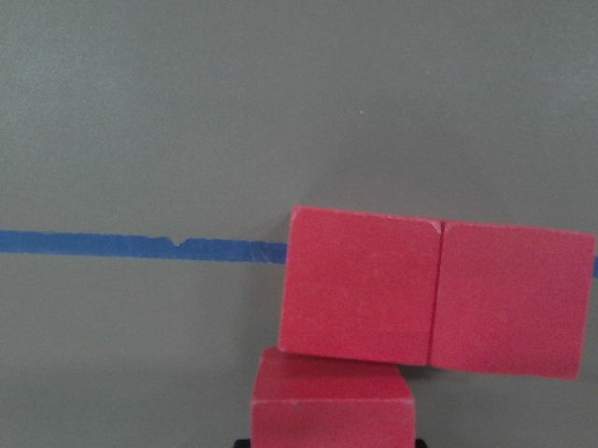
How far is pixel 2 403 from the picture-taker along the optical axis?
0.196 metres

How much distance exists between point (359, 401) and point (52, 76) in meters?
0.185

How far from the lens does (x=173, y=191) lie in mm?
194

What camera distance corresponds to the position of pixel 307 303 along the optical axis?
0.479 ft

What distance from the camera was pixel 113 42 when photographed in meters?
0.192

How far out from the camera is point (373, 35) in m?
0.192

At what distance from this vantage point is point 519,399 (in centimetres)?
19.7

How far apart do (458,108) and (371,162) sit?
45mm

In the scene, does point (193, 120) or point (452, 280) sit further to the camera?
point (193, 120)

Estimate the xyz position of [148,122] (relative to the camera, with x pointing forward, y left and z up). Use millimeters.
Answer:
(193, 67, 46)

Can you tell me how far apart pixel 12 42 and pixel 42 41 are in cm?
1.3

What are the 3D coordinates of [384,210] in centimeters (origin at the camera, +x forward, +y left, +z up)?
(19.4, -3.8, 0.7)

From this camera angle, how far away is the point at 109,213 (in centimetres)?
19.4

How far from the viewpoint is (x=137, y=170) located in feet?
0.634

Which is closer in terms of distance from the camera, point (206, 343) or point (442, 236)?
point (442, 236)

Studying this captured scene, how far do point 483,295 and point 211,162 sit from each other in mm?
123

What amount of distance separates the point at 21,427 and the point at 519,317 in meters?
0.216

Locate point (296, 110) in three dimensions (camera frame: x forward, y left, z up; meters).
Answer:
(0.193, 0.001, 0.051)

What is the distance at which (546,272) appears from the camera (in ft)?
0.474

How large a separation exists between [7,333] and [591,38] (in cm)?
29.4

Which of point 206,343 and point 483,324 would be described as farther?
point 206,343
